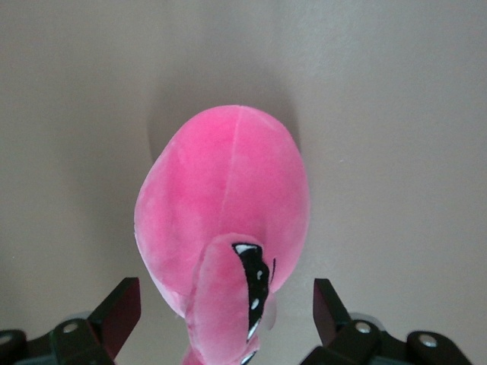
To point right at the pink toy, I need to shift zero centimetres left and five centimetres up.
